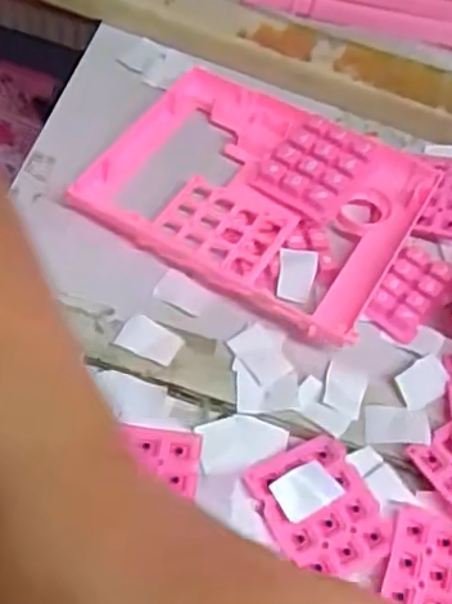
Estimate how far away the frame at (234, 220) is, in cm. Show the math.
Edge pixels: (127, 127), (388, 270)
Real size ~ 16.1 cm
Size in the image = sqrt((388 - 127)**2 + (270 - 127)**2) = 298 px
Focal length ~ 720 px
Depth = focal length * real size / size in the image = 720 * 16.1 / 298 = 38.9 cm
